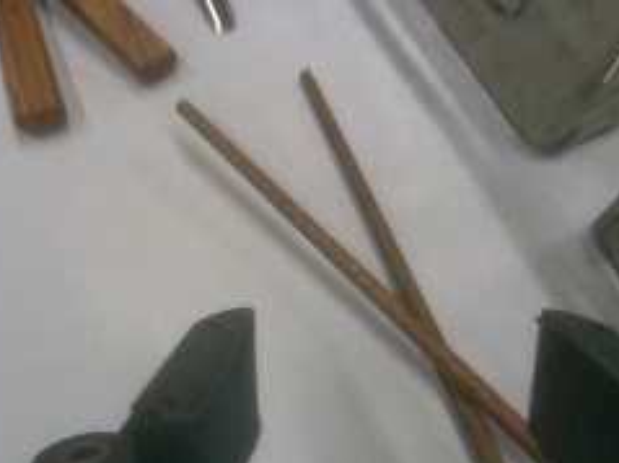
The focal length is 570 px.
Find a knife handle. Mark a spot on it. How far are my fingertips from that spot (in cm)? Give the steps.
Where the fingertips would meet: pixel (388, 343), depth ≈ 11.2 cm
Knife handle: pixel (37, 109), depth ≈ 18.0 cm
Ahead = object depth - fingertip depth = 18.0 - 11.2 = 6.8 cm
Right of the fingertips ≈ -10.7 cm
Down from the fingertips ≈ -7.1 cm
Total distance = √(ahead² + right² + down²) = √(6.8² + (-10.7)² + (-7.1)²) = 14.5 cm
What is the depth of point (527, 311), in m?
0.180
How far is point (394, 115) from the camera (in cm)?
20.5
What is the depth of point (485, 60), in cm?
20.1
